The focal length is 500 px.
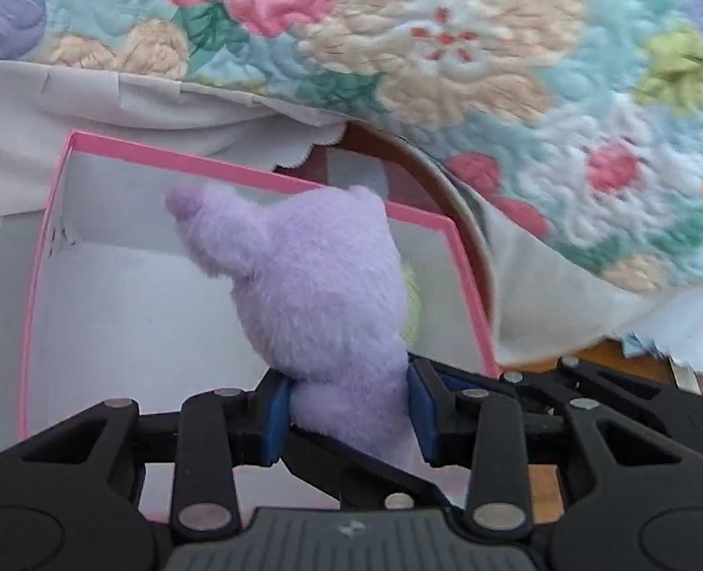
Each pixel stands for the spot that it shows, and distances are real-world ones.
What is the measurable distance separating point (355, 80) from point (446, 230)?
137 mm

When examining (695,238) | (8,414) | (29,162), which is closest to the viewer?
(8,414)

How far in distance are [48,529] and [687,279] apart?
483mm

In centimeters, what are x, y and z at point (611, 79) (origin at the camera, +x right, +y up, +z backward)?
(16.7, 12.9, -26.9)

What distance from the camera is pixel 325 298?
0.415ft

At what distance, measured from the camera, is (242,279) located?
0.13 metres

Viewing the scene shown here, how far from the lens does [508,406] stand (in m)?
0.10

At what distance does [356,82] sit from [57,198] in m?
0.20

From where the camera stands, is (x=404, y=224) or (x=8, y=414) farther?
(x=404, y=224)

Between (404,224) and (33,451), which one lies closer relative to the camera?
(33,451)

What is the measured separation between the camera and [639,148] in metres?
0.30

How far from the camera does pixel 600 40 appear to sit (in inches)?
9.66

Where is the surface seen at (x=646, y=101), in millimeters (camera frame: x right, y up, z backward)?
(195, 118, -272)

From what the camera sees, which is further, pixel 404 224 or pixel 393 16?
pixel 404 224

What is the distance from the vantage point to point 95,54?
0.27m

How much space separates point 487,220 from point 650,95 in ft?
0.55

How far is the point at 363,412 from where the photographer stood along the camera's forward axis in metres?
0.14

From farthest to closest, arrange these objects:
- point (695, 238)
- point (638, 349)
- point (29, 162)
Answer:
point (638, 349)
point (695, 238)
point (29, 162)

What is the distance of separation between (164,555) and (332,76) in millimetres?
306

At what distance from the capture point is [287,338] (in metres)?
0.13

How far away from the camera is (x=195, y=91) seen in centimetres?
32.3

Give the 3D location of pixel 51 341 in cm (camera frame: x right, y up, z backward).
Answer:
(-19.1, -3.9, -27.9)

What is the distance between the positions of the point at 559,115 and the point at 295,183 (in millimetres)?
180
